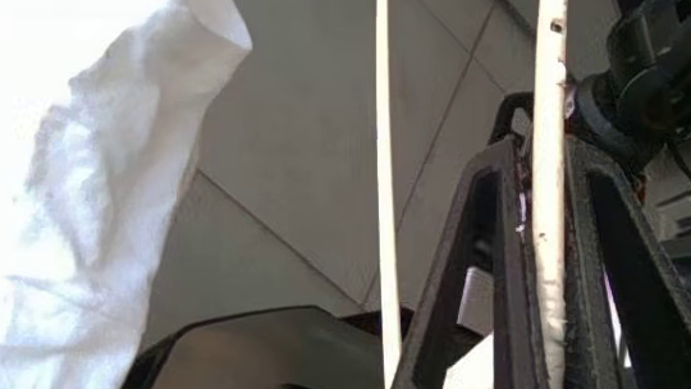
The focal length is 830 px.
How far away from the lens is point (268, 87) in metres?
1.154

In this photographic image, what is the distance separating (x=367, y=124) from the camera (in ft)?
4.115

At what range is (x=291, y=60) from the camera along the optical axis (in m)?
1.199

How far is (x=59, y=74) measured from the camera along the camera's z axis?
388 mm

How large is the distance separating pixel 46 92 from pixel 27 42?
0.94 inches

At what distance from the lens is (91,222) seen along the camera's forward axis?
1.395 feet

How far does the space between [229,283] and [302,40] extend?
408mm

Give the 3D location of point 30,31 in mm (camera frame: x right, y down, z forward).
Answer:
(-138, -72, 392)

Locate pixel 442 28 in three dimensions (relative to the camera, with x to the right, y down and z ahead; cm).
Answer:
(17.2, -29.0, 144.6)

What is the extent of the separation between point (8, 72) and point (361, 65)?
923 mm

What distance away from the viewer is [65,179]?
41.2 centimetres

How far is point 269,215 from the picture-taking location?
3.522 ft

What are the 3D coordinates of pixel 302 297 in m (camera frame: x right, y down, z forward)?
(-0.050, 0.129, 1.053)

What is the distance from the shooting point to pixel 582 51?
4.878 ft

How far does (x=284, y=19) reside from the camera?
48.13 inches
